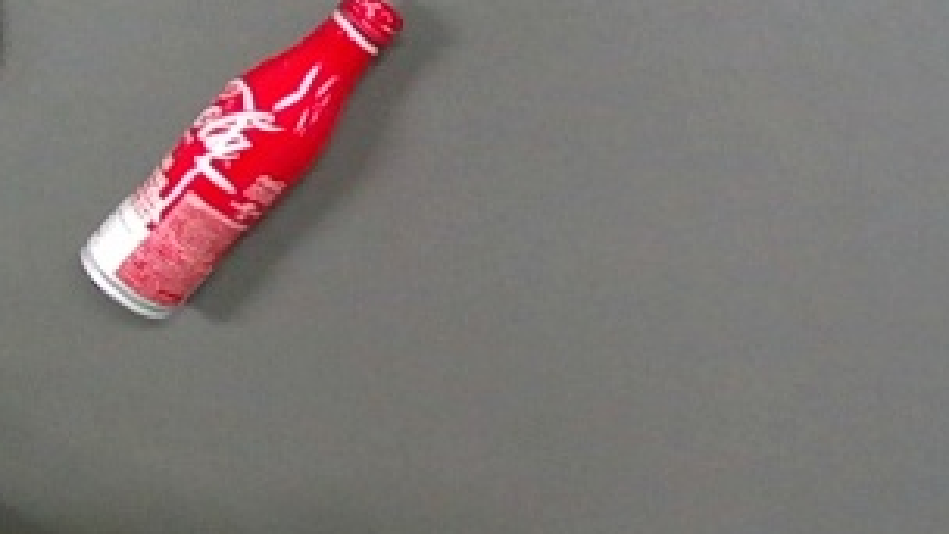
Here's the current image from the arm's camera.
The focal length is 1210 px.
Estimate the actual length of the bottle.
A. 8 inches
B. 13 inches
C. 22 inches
A
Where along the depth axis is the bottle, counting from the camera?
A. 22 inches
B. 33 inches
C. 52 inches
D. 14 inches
A
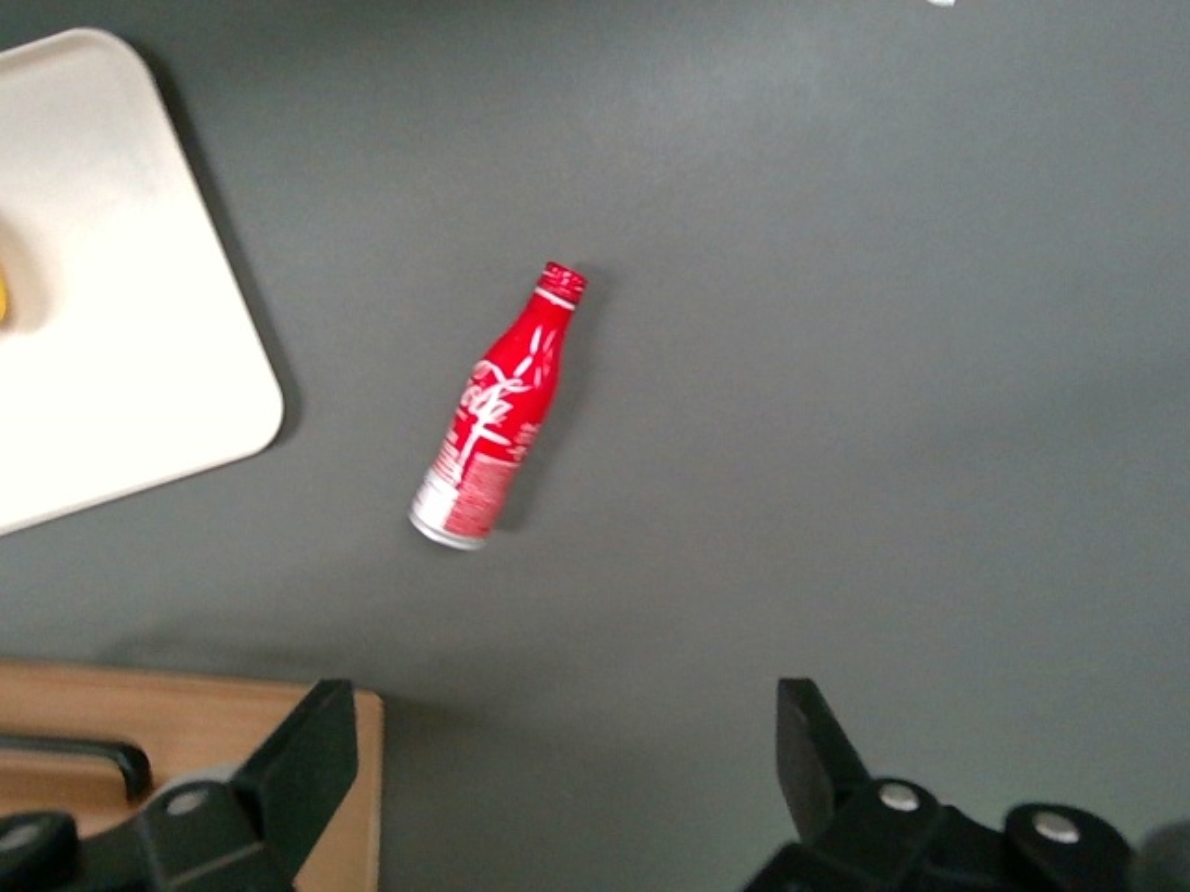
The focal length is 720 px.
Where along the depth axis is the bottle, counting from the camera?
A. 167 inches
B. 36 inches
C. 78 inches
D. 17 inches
D
